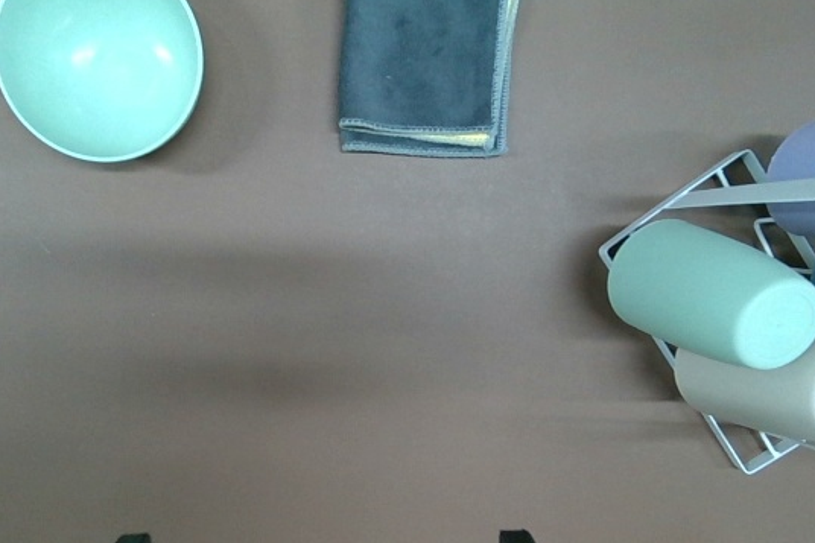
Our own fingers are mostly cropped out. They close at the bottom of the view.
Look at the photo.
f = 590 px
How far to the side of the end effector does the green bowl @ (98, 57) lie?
Close to 17.9 cm to the left.
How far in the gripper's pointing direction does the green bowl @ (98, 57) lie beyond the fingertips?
28.3 cm ahead.
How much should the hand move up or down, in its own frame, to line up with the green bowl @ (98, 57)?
22.2 cm up.
